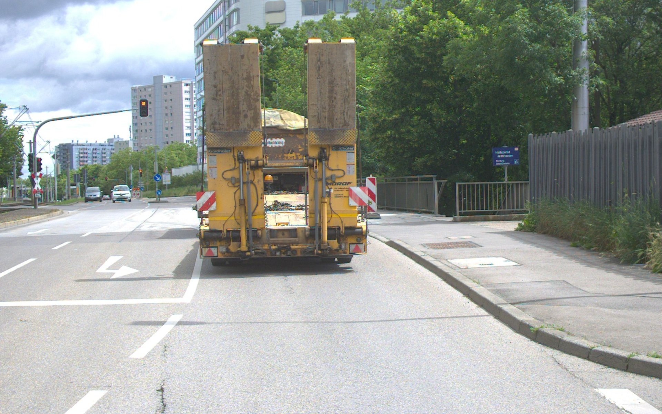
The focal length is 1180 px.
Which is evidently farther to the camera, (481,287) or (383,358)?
(481,287)

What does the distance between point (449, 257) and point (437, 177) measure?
22.3m

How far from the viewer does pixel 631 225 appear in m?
16.4

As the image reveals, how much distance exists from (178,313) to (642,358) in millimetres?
5933

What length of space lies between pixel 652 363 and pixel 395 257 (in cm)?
1204

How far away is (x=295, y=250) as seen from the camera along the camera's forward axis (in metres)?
17.5

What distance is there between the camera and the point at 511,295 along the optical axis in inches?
525

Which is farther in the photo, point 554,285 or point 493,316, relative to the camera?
point 554,285

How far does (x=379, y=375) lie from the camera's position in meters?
9.16

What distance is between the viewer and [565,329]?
1068 cm

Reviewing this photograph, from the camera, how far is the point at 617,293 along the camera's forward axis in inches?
517

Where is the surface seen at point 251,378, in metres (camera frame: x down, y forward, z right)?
(1.33, 8.97, -0.59)

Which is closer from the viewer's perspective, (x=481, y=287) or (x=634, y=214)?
(x=481, y=287)

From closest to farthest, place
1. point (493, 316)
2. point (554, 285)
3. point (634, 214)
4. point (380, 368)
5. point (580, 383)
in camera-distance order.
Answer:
point (580, 383) → point (380, 368) → point (493, 316) → point (554, 285) → point (634, 214)

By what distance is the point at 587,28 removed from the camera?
32201 millimetres

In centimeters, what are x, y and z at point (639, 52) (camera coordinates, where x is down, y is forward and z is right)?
(-459, 3634, 955)

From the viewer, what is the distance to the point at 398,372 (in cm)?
927

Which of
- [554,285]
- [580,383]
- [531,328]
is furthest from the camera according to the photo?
[554,285]

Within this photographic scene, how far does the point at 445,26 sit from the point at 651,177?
23.3 m

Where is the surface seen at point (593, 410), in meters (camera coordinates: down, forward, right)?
(1.35, 7.74, 1.73)

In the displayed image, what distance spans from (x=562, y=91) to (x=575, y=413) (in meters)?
26.2

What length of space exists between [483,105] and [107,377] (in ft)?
104

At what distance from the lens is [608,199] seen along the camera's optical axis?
64.5 feet
